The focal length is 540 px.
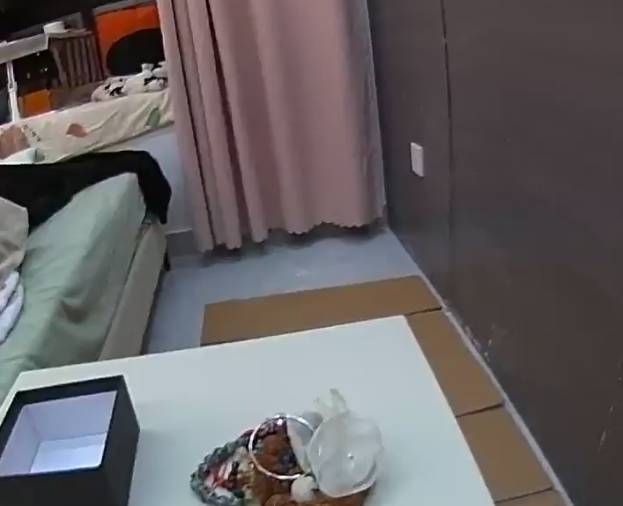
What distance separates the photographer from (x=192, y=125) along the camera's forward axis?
69.93 inches

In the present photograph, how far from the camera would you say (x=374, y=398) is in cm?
45.0

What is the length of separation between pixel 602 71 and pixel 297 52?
127.0 centimetres

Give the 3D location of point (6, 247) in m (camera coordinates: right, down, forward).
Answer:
(-0.541, -0.033, 0.870)

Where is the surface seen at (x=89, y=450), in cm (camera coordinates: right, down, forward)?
(-19.2, 16.5, 41.7)

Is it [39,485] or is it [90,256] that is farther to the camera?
[90,256]

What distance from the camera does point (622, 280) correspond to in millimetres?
671

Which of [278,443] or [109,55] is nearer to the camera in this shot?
[278,443]

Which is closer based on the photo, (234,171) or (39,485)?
(39,485)

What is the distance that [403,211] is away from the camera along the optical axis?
1850 mm

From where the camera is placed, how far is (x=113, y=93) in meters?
1.925

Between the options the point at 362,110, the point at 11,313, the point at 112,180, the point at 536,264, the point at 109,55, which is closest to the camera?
the point at 11,313

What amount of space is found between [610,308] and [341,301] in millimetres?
942

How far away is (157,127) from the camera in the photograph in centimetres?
188.7

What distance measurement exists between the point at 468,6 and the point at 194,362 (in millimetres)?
934

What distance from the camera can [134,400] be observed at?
48.6 cm

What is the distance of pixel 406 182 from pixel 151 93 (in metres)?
0.938

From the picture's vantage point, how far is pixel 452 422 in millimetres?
406

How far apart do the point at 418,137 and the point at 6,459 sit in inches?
55.53

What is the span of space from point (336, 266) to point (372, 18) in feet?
2.931

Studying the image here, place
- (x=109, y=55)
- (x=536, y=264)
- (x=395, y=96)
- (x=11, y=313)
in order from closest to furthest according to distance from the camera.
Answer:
(x=11, y=313) < (x=536, y=264) < (x=395, y=96) < (x=109, y=55)

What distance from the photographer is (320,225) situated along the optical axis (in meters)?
2.063

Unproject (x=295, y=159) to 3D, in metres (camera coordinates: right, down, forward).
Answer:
(-0.052, -0.332, 1.895)
